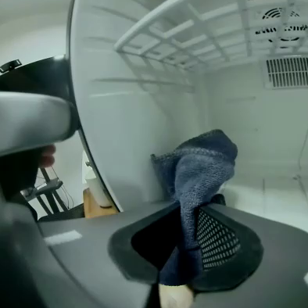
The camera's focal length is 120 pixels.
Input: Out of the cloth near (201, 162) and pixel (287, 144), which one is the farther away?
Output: pixel (287, 144)
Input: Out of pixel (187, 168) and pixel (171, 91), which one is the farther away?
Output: pixel (171, 91)
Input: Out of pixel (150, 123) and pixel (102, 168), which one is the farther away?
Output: pixel (150, 123)
